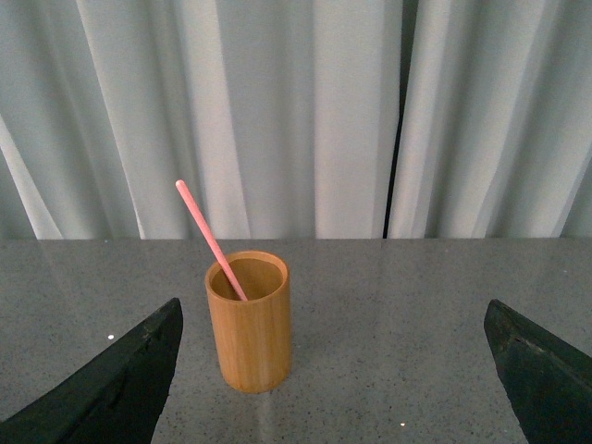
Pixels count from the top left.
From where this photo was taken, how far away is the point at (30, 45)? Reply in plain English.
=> Estimated at 508 mm.
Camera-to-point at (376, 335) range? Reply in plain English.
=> Maybe 454 mm.
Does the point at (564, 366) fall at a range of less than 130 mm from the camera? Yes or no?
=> Yes
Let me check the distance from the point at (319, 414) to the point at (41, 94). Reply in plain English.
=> 577 mm
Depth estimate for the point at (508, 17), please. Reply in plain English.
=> I'd estimate 483 mm.
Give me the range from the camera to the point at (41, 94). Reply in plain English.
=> Maybe 535 mm.
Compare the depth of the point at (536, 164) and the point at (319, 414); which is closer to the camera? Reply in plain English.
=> The closer one is the point at (319, 414).
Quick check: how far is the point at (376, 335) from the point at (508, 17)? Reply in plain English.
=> Just about 452 mm.
